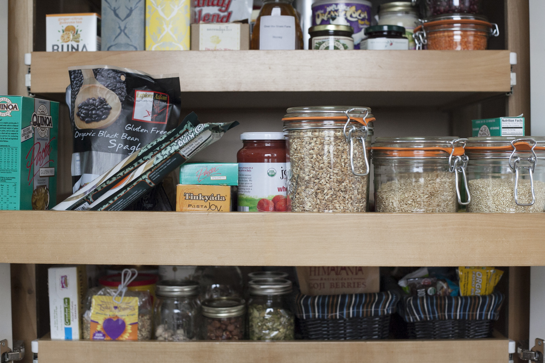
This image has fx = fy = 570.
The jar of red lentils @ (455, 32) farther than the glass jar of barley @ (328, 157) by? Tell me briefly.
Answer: 12.6 centimetres.
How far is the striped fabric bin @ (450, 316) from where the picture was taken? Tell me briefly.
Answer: 91.4 centimetres from the camera.
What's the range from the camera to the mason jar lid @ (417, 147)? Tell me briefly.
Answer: It's 80.9 centimetres away.
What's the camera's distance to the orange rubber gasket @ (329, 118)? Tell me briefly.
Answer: It's 78.8 centimetres away.
